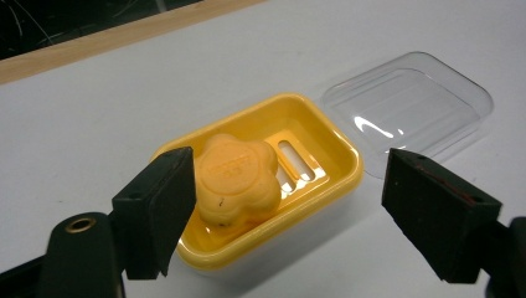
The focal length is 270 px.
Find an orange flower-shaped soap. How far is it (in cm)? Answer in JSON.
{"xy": [236, 164], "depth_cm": 16.5}
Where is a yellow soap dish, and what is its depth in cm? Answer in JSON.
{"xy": [320, 167], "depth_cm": 20.6}
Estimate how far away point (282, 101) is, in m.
0.213
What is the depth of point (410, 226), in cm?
8.2
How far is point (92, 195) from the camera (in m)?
0.207
